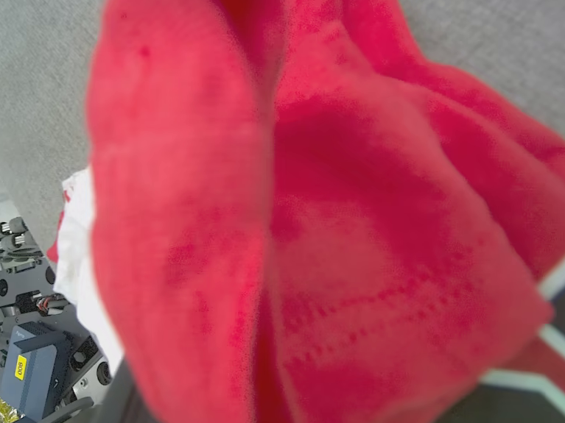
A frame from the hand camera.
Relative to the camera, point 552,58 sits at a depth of 11.0 cm.
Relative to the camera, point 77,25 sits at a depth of 17.2 cm.
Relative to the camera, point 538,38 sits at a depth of 11.1 cm.
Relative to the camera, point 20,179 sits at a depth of 18.4 cm.
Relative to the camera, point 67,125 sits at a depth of 17.2 cm.
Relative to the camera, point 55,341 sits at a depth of 43.1 cm.
